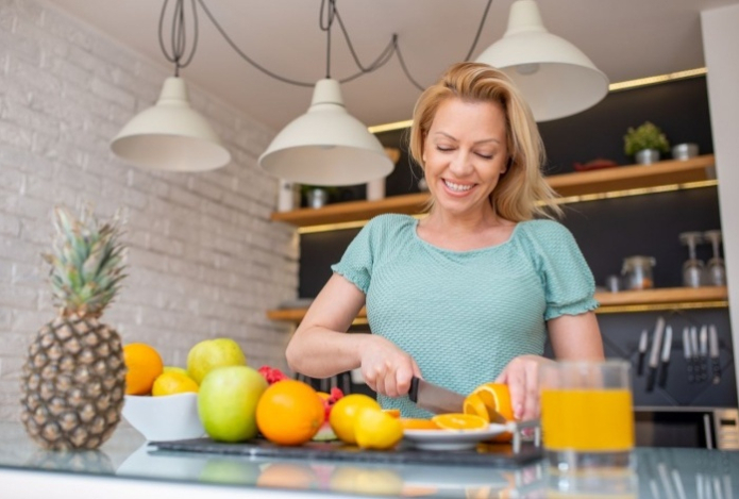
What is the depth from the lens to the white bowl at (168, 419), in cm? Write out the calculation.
Edges: (122, 416), (198, 412)
Real size across the view ≈ 11.0 cm
Size in pixels = √((198 − 122)² + (416 − 412)²) = 76 px
Focal length ≈ 770 px
Depth = focal length × real size / size in pixels = 770 × 11.0 / 76 = 111.4 cm
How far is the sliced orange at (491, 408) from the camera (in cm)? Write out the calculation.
Edges: (497, 383), (497, 441)
Real size across the view ≈ 8.0 cm
Size in pixels = 441 − 383 = 58 px
Depth = focal length × real size / size in pixels = 770 × 8.0 / 58 = 106.2 cm
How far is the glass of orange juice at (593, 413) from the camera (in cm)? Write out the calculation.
Edges: (586, 361), (586, 468)
Real size across the view ≈ 10.4 cm
Size in pixels = 468 − 361 = 107 px
Depth = focal length × real size / size in pixels = 770 × 10.4 / 107 = 74.8 cm
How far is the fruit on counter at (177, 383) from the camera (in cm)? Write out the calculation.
Edges: (151, 389), (197, 384)
Real size across the view ≈ 6.8 cm
Size in pixels = √((197 − 151)² + (389 − 384)²) = 46 px
Depth = focal length × real size / size in pixels = 770 × 6.8 / 46 = 113.8 cm
